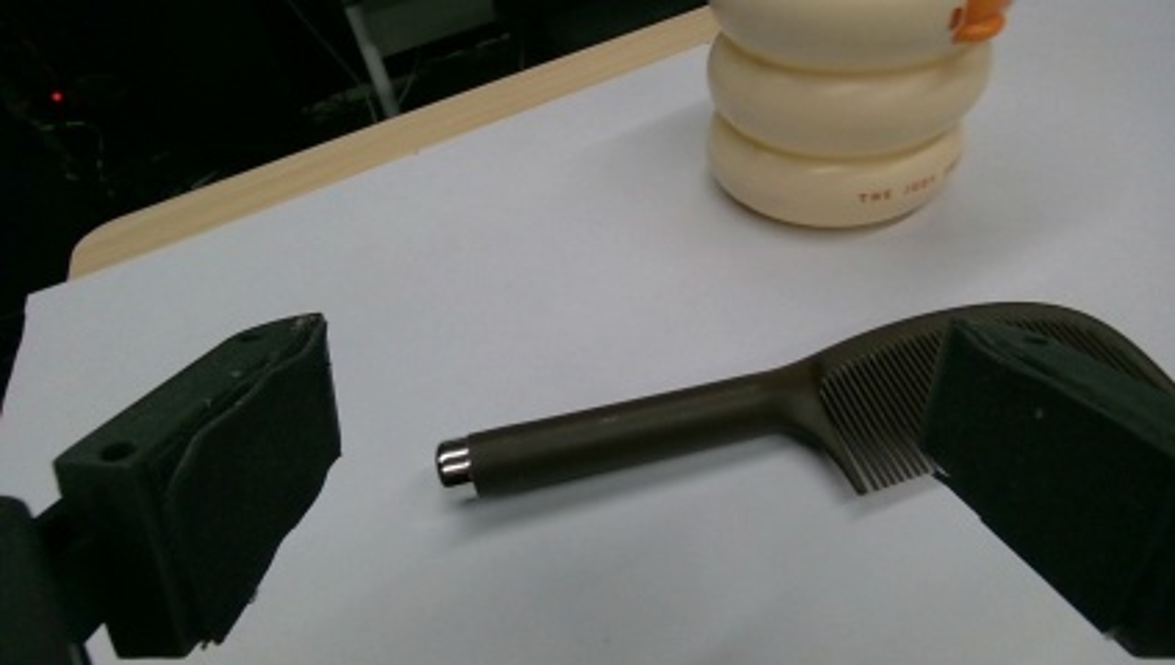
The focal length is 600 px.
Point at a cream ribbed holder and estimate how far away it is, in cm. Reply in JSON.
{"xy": [846, 76], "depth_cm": 19.9}
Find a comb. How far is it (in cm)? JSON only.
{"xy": [843, 400], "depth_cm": 18.0}
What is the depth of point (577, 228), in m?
0.267
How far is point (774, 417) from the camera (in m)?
0.180
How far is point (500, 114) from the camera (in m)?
0.398
